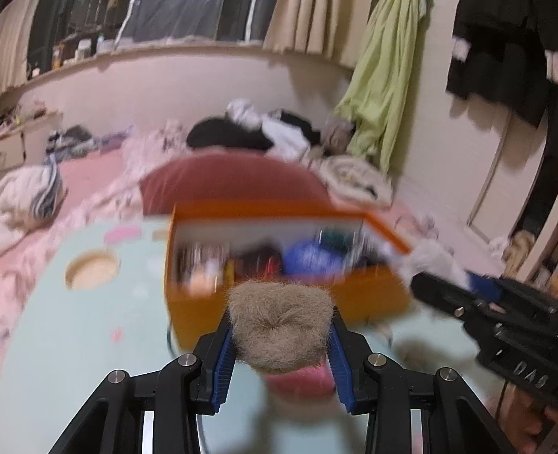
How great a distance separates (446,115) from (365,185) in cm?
48.0

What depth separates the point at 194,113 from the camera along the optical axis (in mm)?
1233

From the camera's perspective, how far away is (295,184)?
1.407ft

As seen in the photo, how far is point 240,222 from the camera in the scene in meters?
0.266

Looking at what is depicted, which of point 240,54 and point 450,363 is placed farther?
point 240,54

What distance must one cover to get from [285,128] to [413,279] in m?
1.100

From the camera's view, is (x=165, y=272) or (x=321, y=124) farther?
(x=321, y=124)

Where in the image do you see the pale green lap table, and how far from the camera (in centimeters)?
(83, 338), 14.8 centimeters

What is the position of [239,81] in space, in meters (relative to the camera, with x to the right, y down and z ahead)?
(-0.222, -0.829, 1.197)

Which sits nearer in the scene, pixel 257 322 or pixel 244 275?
pixel 257 322

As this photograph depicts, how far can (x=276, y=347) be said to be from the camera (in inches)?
3.65

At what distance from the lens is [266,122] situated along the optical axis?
1.136 metres

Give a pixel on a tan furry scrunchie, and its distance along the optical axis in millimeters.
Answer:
[280, 330], 98 millimeters

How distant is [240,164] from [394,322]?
339 millimetres

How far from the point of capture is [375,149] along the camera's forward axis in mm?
1020

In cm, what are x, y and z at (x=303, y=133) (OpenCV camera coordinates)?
(12.4, -47.7, 118.3)

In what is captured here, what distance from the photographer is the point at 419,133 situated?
35.57 inches

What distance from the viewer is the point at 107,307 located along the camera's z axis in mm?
186

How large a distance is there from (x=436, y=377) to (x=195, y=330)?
15.2 cm
